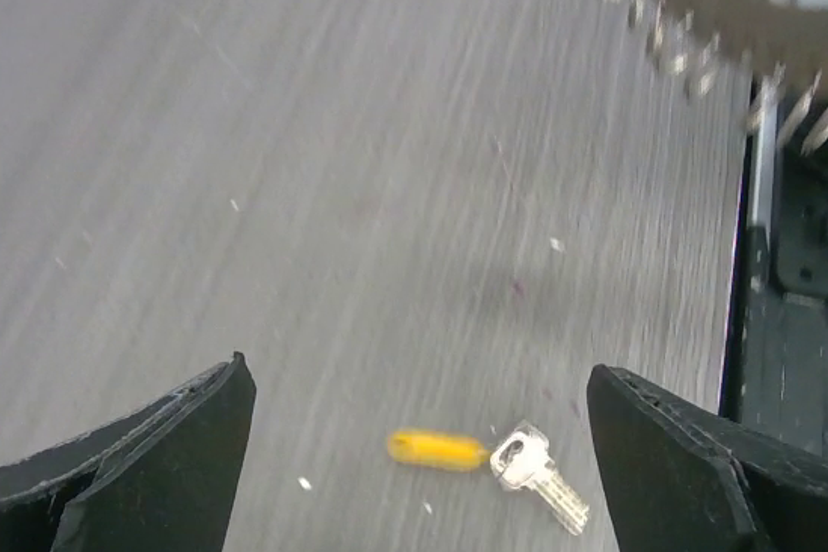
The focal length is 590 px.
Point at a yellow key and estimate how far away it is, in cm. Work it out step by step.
Pixel: (439, 448)
Edges: (387, 443), (487, 457)
Span in the image = √((487 − 387)² + (457 − 443)²) = 101 px
Real span ≈ 5.0 cm
Distance from the camera = focal length × real span / span in the image = 590 × 5.0 / 101 = 29.2 cm
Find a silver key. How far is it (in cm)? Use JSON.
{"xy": [542, 474], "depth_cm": 28.5}
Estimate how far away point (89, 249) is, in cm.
35.5
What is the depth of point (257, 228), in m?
0.35
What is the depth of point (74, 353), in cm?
32.8
